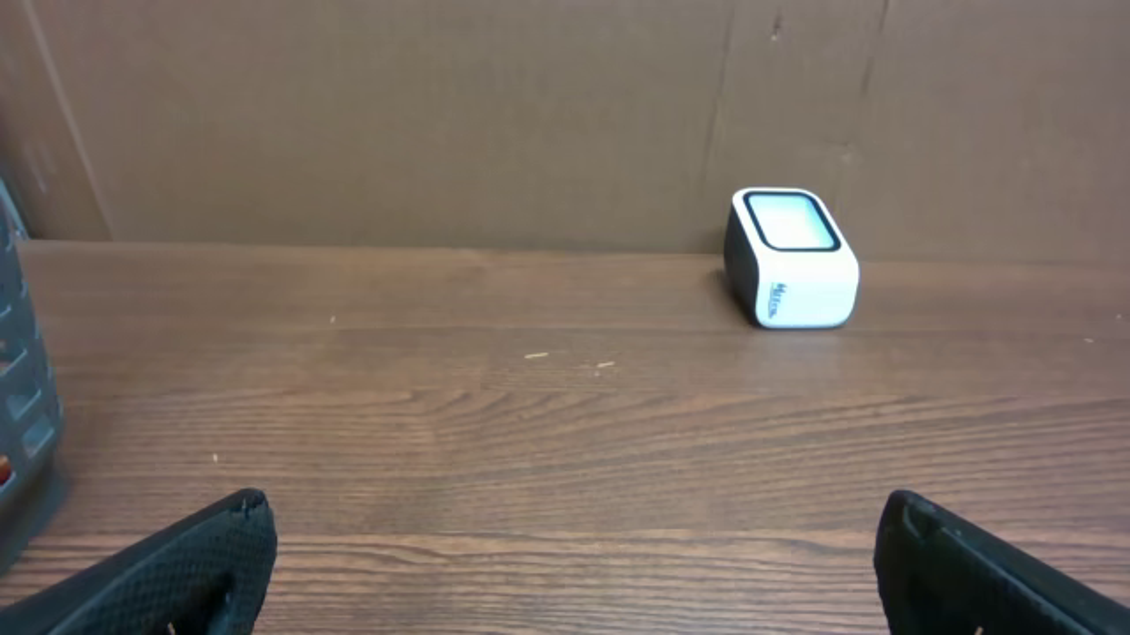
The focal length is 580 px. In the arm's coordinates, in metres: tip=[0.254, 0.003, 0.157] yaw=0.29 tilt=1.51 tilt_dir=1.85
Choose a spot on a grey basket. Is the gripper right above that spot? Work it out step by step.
Grey basket: pixel (29, 399)
Where the gripper would land: below the picture
Offset right in the picture ~ -0.242 m
Offset up in the picture ~ 0.143 m
Picture right, in the arm's axes = (cos(yaw), sin(yaw)) = (cos(0.29), sin(0.29)) = (0.958, 0.286)
Picture up, in the arm's axes = (-sin(yaw), cos(yaw)) = (-0.286, 0.958)
Move = offset right * picture right + offset up * picture up = -0.242 * (0.958, 0.286) + 0.143 * (-0.286, 0.958) = (-0.273, 0.068) m
Target = tip + move = (0.254, 0.003) + (-0.273, 0.068) = (-0.019, 0.071) m
Length of the move = sqrt((-0.273)**2 + 0.068**2) = 0.281 m
Lined up (within 0.02 m)? 0.281 >= 0.02, so no
